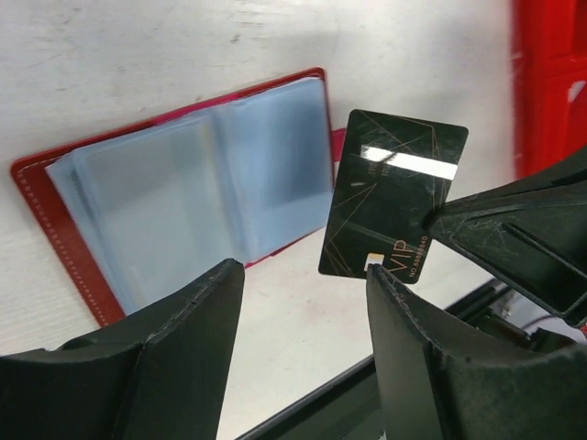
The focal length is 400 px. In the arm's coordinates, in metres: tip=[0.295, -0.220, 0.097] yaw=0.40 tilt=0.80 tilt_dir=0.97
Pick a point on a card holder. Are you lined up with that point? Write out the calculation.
Card holder: pixel (197, 192)
Going straight down, the gripper lands at: (199, 197)
Offset right in the picture ≈ -0.001 m
Offset up in the picture ≈ 0.004 m
Picture right, in the arm's axes = (cos(yaw), sin(yaw)) = (cos(0.40), sin(0.40)) = (0.921, 0.389)
Picture up, in the arm's axes = (-sin(yaw), cos(yaw)) = (-0.389, 0.921)
Move = offset right × picture right + offset up × picture up = -0.001 × (0.921, 0.389) + 0.004 × (-0.389, 0.921) = (-0.002, 0.003) m
Goal = tip + move = (0.295, -0.220) + (-0.002, 0.003) = (0.293, -0.217) m
Length of the move = √((-0.002)² + 0.003²) = 0.004 m
Lined up (within 0.02 m)? 0.004 < 0.02, so yes
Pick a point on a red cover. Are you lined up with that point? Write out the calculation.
Red cover: pixel (27, 170)
Going straight down, the gripper lands at: (199, 197)
Offset right in the picture ≈ -0.068 m
Offset up in the picture ≈ 0.032 m
Picture right, in the arm's axes = (cos(yaw), sin(yaw)) = (cos(0.40), sin(0.40)) = (0.921, 0.389)
Picture up, in the arm's axes = (-sin(yaw), cos(yaw)) = (-0.389, 0.921)
Move = offset right × picture right + offset up × picture up = -0.068 × (0.921, 0.389) + 0.032 × (-0.389, 0.921) = (-0.075, 0.003) m
Goal = tip + move = (0.295, -0.220) + (-0.075, 0.003) = (0.220, -0.217) m
Length of the move = √((-0.075)² + 0.003²) = 0.075 m
Lined up (within 0.02 m)? 0.075 ≥ 0.02, so no
